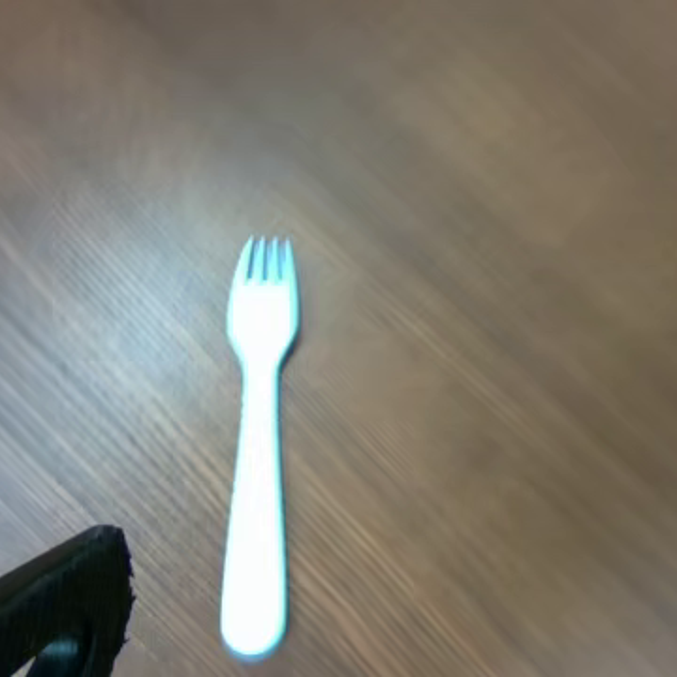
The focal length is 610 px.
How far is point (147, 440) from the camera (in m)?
0.230
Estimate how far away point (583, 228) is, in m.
0.302
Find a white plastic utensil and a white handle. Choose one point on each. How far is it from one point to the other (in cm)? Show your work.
White plastic utensil: at (266, 309), depth ≈ 25.1 cm
White handle: at (252, 583), depth ≈ 22.0 cm
Difference in the image plane ≈ 10.1 cm
Depth difference = 25.1 − 22.0 = 3.1 cm
Total distance = √(difference in the image plane² + depth difference²) = √(10.1² + 3.1²) = 10.6 cm
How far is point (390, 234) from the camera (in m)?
0.278
